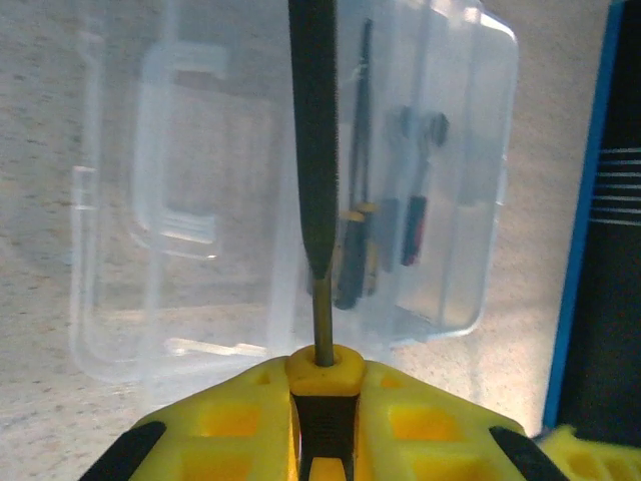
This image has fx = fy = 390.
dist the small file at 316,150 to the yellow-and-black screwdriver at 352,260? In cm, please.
17.3 centimeters
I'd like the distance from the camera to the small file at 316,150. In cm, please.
7.0 centimeters
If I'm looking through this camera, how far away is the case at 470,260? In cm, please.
36.7 centimeters
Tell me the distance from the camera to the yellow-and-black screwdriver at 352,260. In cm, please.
24.0 centimeters
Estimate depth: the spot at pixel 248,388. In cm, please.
7.5 centimeters
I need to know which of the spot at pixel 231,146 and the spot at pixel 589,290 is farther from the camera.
the spot at pixel 589,290
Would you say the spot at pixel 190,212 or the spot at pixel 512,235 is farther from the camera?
the spot at pixel 512,235
